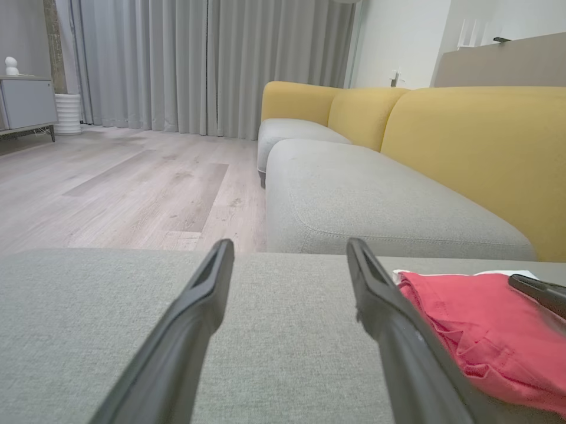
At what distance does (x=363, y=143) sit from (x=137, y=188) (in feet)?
4.31

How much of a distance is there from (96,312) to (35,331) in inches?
1.66

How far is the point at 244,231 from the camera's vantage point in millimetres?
1224

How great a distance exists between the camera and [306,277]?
0.31m

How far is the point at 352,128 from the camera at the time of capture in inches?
77.14

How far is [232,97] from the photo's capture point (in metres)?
3.32

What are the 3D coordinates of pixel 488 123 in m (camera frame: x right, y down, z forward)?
(0.613, -0.264, 0.844)

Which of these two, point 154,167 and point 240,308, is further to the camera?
point 154,167

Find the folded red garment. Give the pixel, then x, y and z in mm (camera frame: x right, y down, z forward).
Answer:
[477,318], at (147, 81, 208)

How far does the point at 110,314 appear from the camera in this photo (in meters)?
0.24

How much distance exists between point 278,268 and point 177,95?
11.251 feet

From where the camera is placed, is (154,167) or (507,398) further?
(154,167)

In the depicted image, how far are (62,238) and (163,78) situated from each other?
8.896 ft

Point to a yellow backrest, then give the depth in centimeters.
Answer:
(530,153), 69.1 centimeters

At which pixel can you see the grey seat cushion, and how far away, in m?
[59, 307], 0.241 m

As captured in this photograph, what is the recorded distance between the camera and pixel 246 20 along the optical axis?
3.06 metres

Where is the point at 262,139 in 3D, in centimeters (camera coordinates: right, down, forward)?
(-12.5, -44.9, 180.6)

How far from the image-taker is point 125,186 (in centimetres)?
157.2

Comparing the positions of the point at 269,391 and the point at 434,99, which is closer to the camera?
the point at 269,391

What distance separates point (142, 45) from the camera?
3.05 meters
